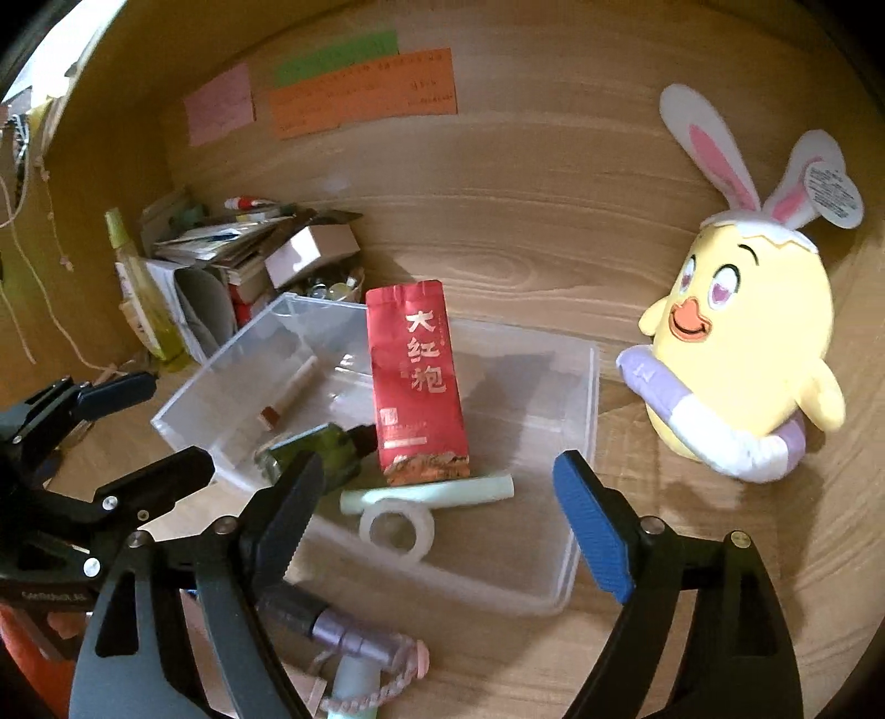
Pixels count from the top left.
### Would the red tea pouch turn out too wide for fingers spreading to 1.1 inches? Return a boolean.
True

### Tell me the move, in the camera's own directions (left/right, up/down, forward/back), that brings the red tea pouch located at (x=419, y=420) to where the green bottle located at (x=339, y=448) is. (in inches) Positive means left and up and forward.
(+2.0, -0.7, -0.4)

